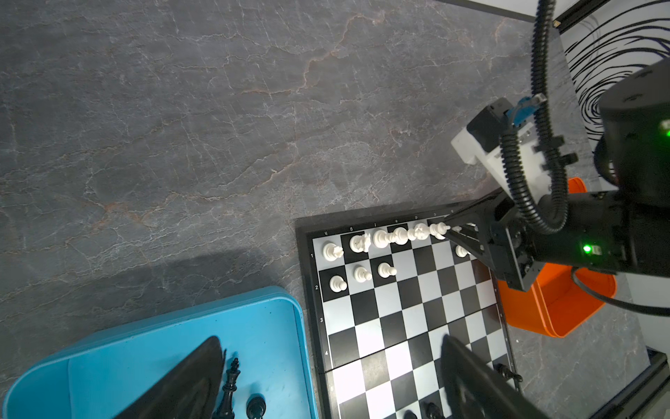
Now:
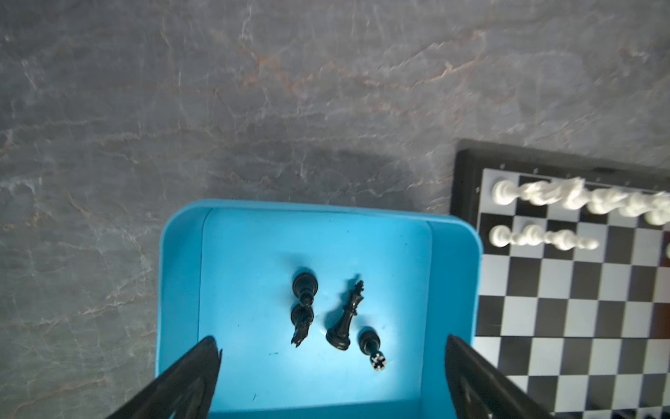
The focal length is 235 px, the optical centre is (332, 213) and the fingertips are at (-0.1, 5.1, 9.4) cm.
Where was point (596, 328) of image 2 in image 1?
[428, 324]
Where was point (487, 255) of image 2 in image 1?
[332, 300]
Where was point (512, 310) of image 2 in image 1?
[362, 335]
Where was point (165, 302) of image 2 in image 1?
out of view
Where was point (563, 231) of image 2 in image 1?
[381, 265]
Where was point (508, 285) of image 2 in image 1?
[354, 317]
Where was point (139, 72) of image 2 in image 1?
out of view
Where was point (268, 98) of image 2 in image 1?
[120, 235]
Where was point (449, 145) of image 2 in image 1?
[288, 226]
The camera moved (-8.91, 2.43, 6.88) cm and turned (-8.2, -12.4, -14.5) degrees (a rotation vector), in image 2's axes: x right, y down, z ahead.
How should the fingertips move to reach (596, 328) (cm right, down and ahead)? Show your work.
Match in image 1: (428, 324)
Lens distortion: small
Corrected for the turn = (428, 324) rotated by (8.2, 12.4, 14.5) degrees = (455, 322)
Parallax in x = 455 - 596 = -141 px
Pixels from centre = 455 - 332 = 123 px
Depth = (focal length * move right - pixels from centre * move ahead) / parallax = (235 * (-8.91) - 123 * 6.88) / (-141) = (-2093.85 - 846.24) / (-141) = -2940.09 / (-141) = 20.9 cm
Right of the camera ~ 23.6 cm
Down from the camera ~ 9.6 cm
From the fingertips = (right, down, depth) - fingertips = (23.6, 9.6, 20.9) - (-0.1, 5.1, 9.4) = (23.7, 4.5, 11.5) cm
Between the fingers? no
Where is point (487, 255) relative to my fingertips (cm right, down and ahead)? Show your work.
Match in image 1: (332, 300)
Lens distortion: small
Corrected for the turn = (332, 300) rotated by (8.2, 12.4, 14.5) degrees = (365, 268)
Parallax in x = 365 - 487 = -122 px
Pixels from centre = 365 - 332 = 33 px
Depth = (focal length * move right - pixels from centre * move ahead) / parallax = (235 * (-8.91) - 33 * 6.88) / (-122) = (-2093.85 - 227.04) / (-122) = -2320.89 / (-122) = 19.0 cm
Right of the camera ~ 12.6 cm
Down from the camera ~ 3.2 cm
From the fingertips = (right, down, depth) - fingertips = (12.6, 3.2, 19.0) - (-0.1, 5.1, 9.4) = (12.7, -1.9, 9.6) cm
Between the fingers? no
